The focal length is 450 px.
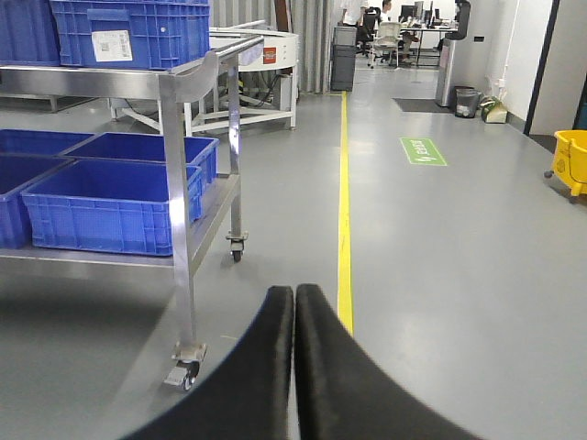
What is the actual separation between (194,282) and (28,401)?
2.288 feet

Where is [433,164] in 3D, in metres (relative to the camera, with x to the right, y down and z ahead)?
(1.044, -0.304, 3.387)

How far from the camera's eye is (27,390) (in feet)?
4.298

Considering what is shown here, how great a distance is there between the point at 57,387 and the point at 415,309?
1220 millimetres

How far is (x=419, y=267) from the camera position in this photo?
201.6 cm

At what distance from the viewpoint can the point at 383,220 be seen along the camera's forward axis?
2453mm

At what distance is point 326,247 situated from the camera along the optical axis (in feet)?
7.055

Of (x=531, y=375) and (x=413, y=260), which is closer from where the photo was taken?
(x=531, y=375)

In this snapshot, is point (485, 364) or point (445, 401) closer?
point (445, 401)

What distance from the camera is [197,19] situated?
1319 mm

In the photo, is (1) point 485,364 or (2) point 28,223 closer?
(2) point 28,223

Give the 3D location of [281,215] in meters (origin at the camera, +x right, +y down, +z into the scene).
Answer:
(-0.064, 0.057, 2.450)

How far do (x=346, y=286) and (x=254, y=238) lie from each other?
559 mm

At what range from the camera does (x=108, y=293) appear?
1.757m

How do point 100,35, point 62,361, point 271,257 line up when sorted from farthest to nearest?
1. point 271,257
2. point 62,361
3. point 100,35

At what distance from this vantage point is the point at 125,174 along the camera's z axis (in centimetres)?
152.6

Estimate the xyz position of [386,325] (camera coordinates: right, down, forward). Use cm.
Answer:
(33.5, 43.2, 163.2)

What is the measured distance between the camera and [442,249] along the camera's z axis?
7.135 ft

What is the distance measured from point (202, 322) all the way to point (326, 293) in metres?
0.496

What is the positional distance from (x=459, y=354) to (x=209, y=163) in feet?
3.562

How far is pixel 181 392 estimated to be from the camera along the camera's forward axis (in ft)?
4.323

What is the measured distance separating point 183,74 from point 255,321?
1.008 metres

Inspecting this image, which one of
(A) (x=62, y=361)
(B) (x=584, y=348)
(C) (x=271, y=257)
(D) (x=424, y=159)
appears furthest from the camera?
(D) (x=424, y=159)
